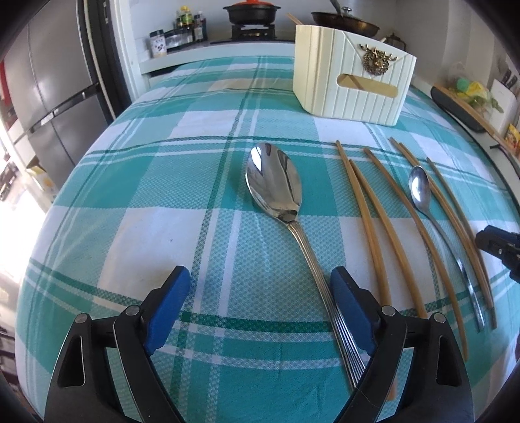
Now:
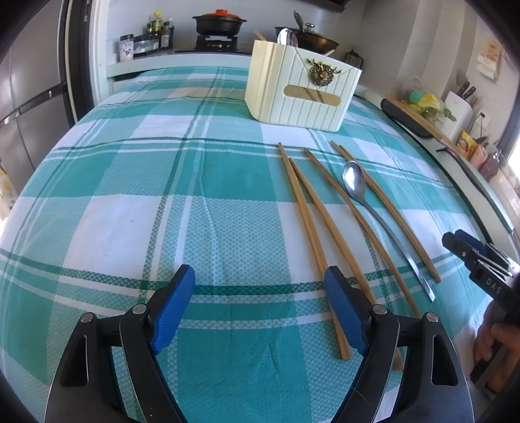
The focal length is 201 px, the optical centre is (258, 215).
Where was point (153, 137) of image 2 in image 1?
[194, 136]
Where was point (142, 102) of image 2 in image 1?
[180, 97]
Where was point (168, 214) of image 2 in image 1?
[213, 232]
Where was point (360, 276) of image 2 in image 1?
[421, 307]
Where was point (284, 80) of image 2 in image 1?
[337, 68]
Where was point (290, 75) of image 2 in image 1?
[342, 63]
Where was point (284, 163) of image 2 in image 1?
[345, 166]
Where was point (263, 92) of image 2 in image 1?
[313, 82]
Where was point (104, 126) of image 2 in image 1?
[139, 126]
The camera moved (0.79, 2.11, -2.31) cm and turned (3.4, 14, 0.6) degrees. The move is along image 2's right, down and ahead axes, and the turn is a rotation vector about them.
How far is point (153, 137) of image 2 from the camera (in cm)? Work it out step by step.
Same point in image 1: (194, 136)
Lens distortion: too large to triangulate
Depth ≈ 21.3 cm
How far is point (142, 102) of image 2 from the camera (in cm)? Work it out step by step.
Same point in image 1: (180, 97)
Lens distortion: too large to triangulate
Depth ≈ 29.2 cm
